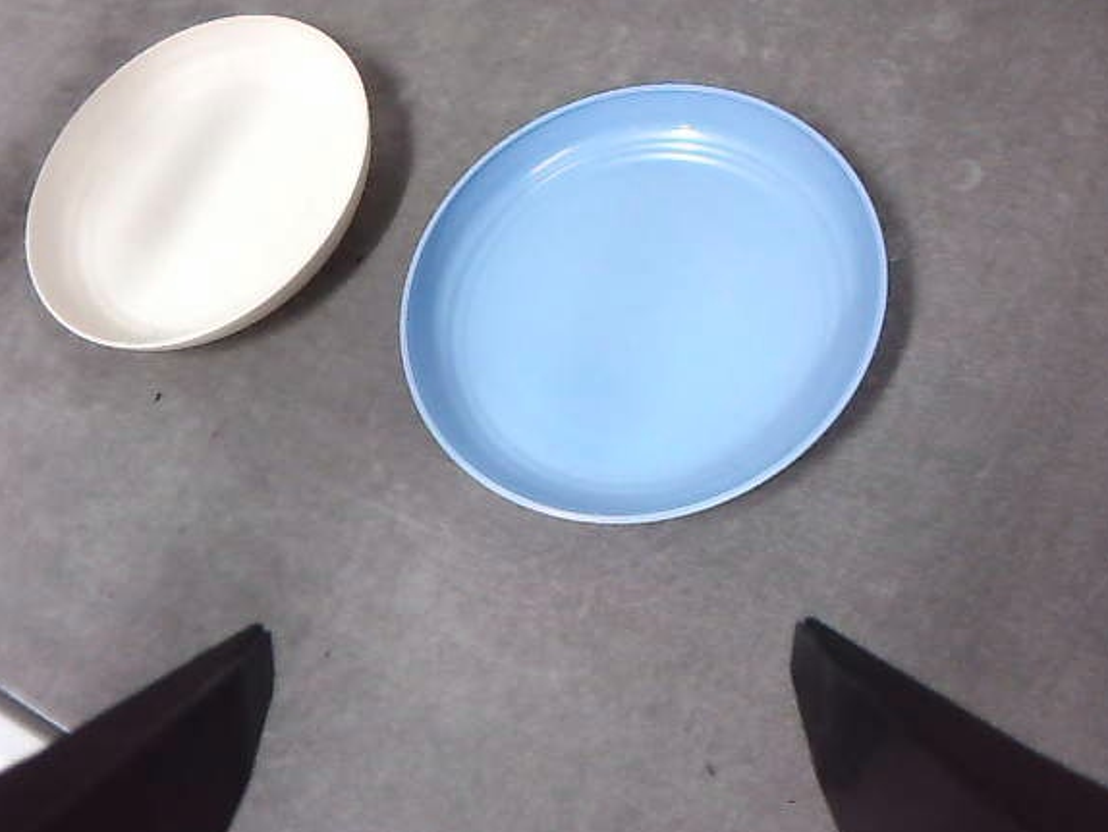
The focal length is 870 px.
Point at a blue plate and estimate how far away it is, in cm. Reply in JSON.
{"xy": [643, 298], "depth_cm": 37.8}
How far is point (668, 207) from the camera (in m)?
0.389
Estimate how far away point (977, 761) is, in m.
0.083
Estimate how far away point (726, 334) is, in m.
0.361
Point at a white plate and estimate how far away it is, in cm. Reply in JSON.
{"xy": [201, 172], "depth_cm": 47.4}
